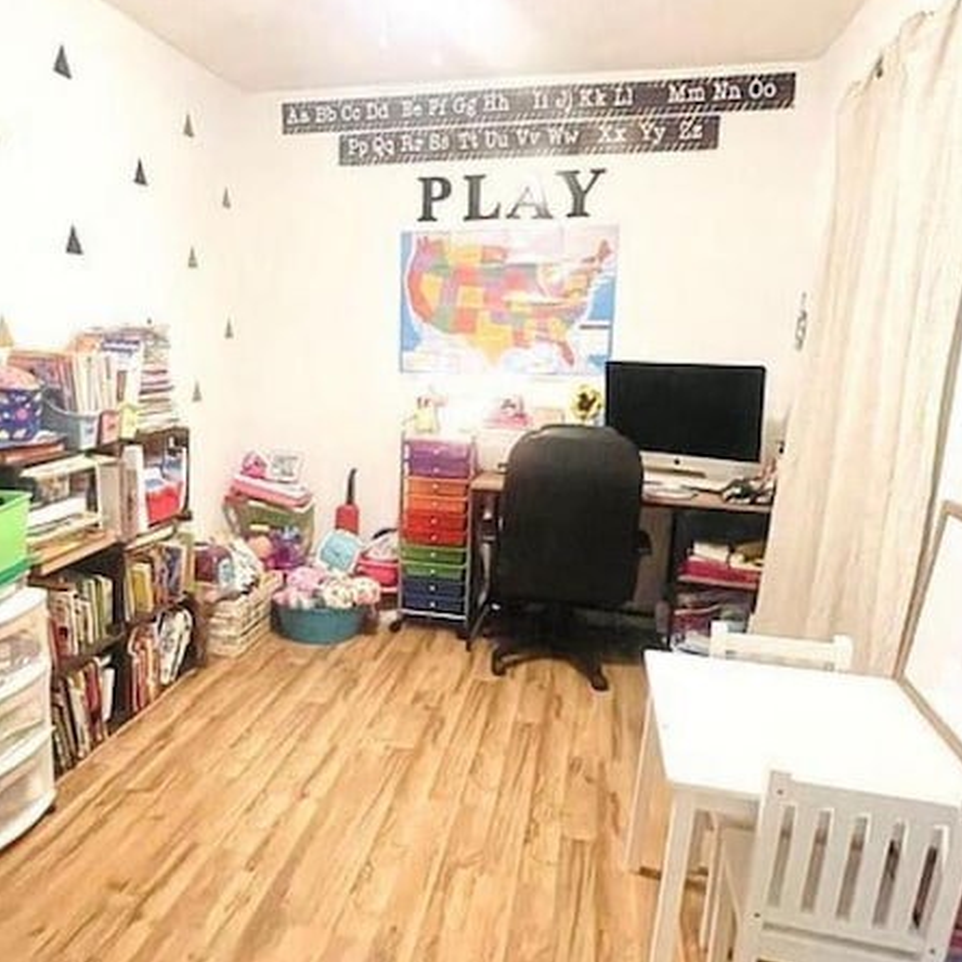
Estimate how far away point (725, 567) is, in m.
3.27
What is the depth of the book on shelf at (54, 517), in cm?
252.1
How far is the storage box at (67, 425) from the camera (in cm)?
262.1
